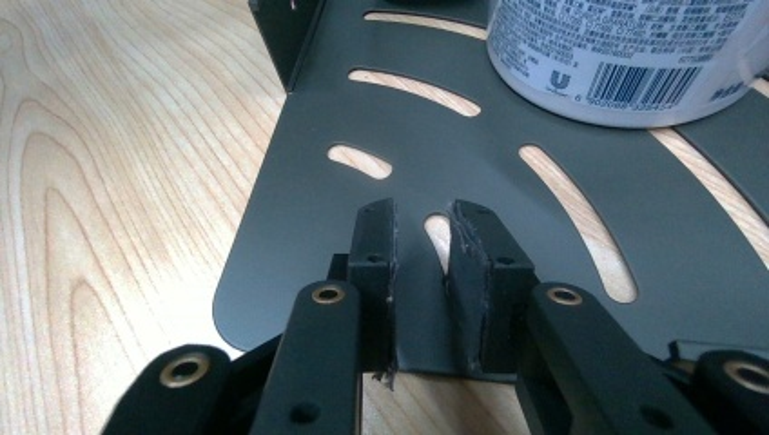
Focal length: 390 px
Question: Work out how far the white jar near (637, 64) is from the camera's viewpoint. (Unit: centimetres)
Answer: Roughly 10.5 cm.

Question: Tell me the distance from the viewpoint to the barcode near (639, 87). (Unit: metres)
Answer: It's roughly 0.111 m from the lens.

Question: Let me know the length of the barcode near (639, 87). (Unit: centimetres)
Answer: It's 2.6 cm long.

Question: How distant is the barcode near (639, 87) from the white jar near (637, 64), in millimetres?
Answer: roughly 8 mm

